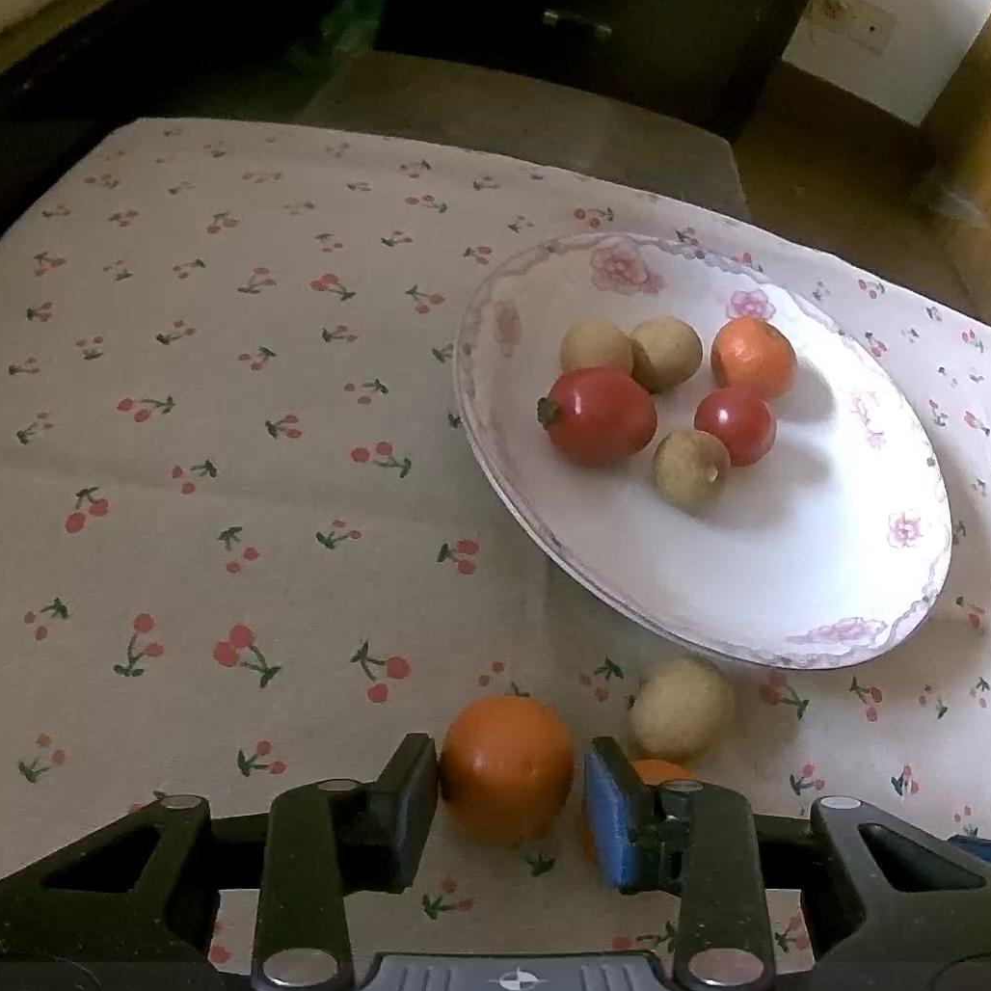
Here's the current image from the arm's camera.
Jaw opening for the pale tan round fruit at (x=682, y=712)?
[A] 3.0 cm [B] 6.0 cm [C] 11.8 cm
A
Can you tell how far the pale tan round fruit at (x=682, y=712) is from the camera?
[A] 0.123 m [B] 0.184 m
B
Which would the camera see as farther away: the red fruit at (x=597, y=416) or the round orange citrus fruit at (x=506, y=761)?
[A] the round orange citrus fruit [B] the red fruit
B
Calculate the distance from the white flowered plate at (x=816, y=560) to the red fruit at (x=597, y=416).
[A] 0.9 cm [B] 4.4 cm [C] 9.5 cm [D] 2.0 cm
C
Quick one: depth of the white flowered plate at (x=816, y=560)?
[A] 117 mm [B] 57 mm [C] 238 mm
C
